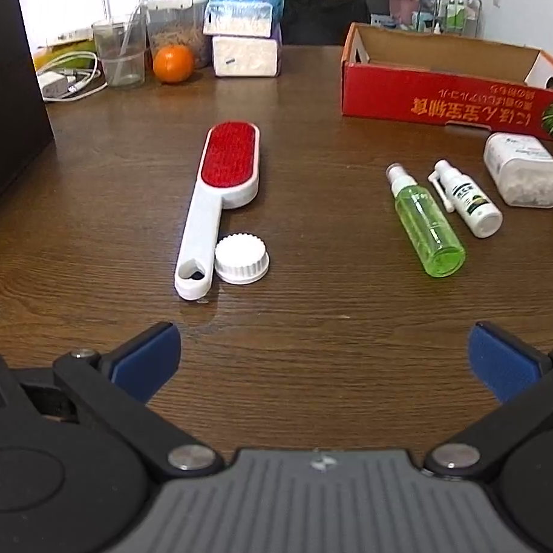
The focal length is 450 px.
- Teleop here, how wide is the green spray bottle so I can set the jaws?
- 3.3 centimetres
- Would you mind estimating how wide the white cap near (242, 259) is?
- 3.9 centimetres
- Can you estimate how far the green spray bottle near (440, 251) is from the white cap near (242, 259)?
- 14.2 centimetres
